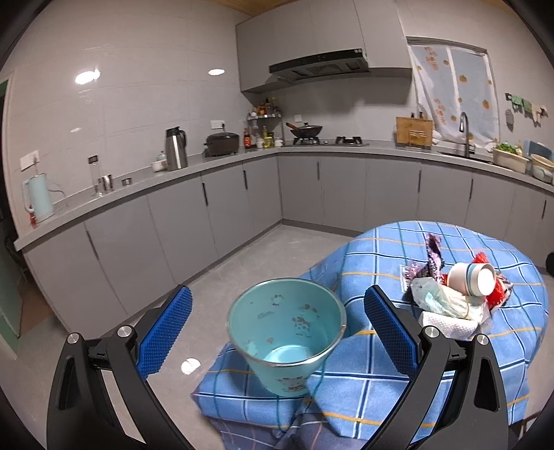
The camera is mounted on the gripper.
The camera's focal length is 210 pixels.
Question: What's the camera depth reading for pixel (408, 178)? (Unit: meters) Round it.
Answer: 1.3

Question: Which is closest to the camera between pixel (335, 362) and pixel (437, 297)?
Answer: pixel (437, 297)

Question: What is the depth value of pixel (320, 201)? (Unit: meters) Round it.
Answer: 1.8

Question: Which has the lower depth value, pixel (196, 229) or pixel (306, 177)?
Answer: pixel (196, 229)

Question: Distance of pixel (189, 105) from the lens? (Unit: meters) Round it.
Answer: 1.6

